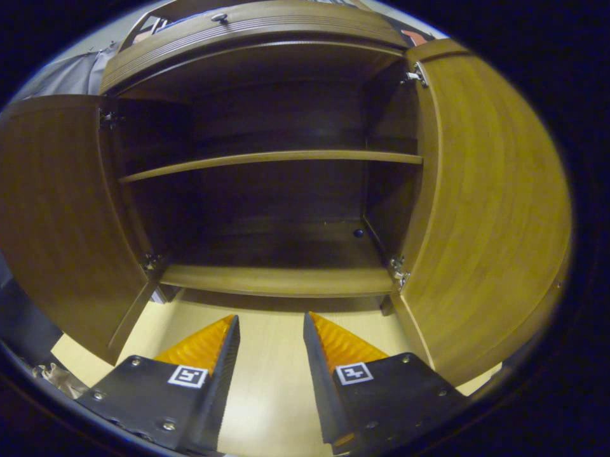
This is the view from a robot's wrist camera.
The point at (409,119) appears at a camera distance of 10in.
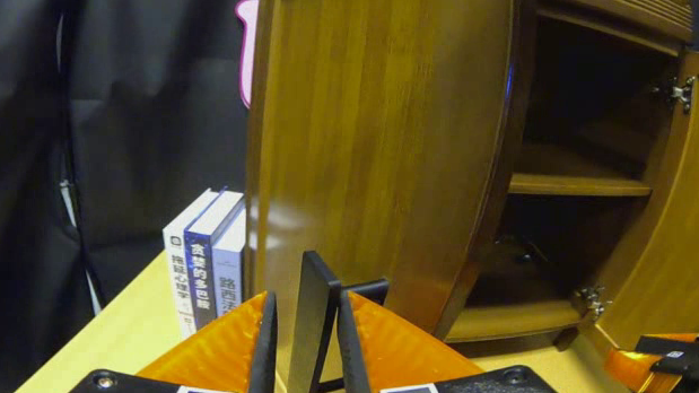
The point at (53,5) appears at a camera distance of 14in.
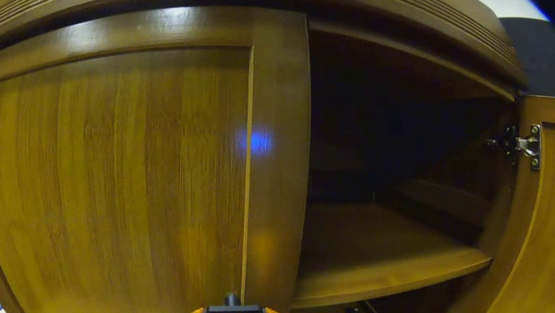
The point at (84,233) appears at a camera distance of 5in.
